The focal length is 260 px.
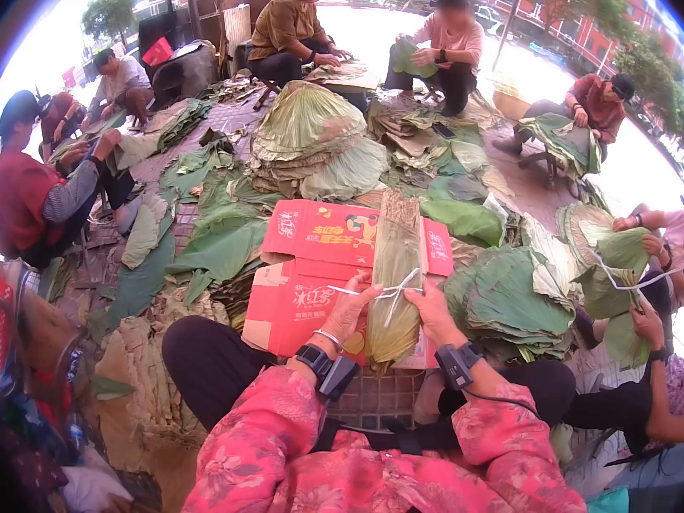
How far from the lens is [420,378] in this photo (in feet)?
2.26

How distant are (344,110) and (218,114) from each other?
102.3 centimetres

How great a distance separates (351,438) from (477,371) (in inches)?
8.50

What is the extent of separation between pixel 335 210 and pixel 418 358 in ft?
1.34

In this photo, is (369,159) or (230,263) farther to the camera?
(369,159)

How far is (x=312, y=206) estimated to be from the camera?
2.175 ft

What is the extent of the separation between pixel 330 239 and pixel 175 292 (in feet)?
1.71

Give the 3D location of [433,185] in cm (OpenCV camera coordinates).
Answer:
(36.3, -28.6, 98.3)

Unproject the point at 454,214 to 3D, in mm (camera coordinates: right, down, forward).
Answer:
(372, -142, 808)

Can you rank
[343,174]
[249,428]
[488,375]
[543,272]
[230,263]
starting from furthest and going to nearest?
[343,174] → [230,263] → [543,272] → [488,375] → [249,428]

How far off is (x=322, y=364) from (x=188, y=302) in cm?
49.1

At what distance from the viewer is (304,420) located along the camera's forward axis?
0.972ft

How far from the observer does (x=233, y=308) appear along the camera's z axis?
0.67 m

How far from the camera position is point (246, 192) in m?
1.00

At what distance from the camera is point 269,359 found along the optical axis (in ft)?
1.65

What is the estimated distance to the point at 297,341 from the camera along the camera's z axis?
0.50 meters

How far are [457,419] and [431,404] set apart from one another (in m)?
0.28

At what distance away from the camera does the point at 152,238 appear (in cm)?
87.1

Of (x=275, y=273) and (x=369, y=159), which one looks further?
(x=369, y=159)

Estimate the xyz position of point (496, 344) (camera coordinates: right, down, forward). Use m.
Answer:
(0.335, 0.192, 0.477)

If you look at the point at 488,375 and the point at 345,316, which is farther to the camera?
the point at 345,316

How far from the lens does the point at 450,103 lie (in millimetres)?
1166

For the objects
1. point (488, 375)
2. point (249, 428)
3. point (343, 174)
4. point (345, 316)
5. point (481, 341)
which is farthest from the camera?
point (343, 174)
